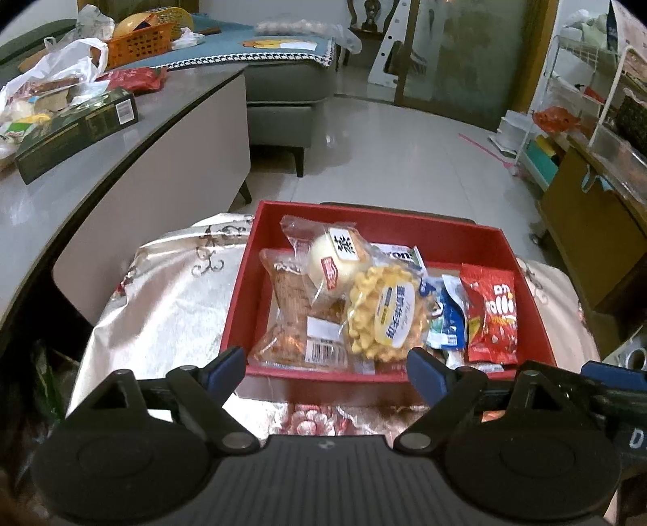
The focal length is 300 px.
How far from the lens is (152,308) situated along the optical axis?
27.8cm

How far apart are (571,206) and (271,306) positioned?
0.838 meters

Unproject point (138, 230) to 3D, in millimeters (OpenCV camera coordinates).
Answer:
(-234, -64, 321)

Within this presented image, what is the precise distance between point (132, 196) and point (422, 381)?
1.160ft

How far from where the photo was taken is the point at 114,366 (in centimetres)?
23.2

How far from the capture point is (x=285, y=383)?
7.90 inches

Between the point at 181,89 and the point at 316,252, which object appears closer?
the point at 316,252

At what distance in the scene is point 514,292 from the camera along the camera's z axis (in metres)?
0.280

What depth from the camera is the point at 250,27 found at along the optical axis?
109.3 cm

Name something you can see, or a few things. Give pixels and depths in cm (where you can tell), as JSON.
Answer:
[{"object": "red box", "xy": [282, 210]}, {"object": "wooden cabinet", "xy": [595, 227]}, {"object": "red Trolli bag", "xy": [493, 312], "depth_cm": 25.8}, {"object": "dark green box", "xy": [77, 130]}, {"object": "white plastic bag", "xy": [61, 73]}, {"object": "grey counter", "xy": [121, 134], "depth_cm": 29.1}]

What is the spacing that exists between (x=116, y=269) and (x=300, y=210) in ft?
0.737

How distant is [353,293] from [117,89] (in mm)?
449

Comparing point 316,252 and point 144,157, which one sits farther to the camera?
point 144,157

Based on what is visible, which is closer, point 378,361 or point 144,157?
point 378,361

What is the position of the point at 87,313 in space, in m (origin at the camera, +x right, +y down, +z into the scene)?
(-0.249, 0.034, 0.241)

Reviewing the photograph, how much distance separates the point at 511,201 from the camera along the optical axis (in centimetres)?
99.7

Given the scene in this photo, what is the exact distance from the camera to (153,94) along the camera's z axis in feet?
1.296

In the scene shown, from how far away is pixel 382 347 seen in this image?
22.4cm
